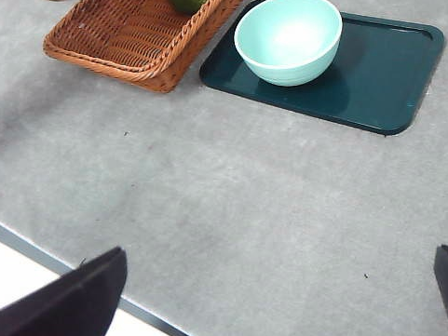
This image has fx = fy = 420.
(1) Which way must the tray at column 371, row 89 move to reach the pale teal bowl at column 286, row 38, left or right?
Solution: left
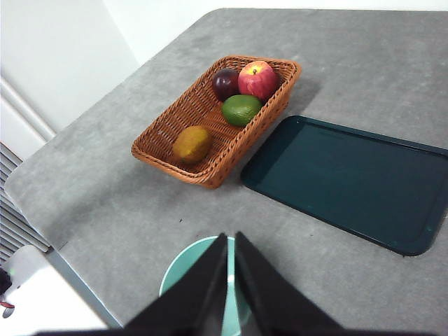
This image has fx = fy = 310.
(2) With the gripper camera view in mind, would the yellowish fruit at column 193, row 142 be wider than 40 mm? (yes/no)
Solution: Yes.
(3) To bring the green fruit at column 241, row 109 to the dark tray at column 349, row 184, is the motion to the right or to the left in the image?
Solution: right
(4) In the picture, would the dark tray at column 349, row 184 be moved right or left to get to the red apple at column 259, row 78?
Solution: left
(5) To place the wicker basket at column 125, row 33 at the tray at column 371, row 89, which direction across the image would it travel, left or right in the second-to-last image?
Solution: right
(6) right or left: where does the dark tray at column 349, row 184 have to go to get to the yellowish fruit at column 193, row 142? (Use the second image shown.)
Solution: left
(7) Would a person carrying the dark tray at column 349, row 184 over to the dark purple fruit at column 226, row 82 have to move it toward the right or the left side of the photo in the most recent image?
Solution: left
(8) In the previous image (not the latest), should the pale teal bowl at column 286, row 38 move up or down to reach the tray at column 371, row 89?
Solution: down
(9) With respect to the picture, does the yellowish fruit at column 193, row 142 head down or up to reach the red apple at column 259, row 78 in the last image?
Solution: up
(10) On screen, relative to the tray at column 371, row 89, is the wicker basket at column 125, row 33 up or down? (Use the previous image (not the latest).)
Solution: up
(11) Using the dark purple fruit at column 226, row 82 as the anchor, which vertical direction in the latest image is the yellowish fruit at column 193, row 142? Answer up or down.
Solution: down
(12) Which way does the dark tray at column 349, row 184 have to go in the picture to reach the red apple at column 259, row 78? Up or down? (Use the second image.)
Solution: up
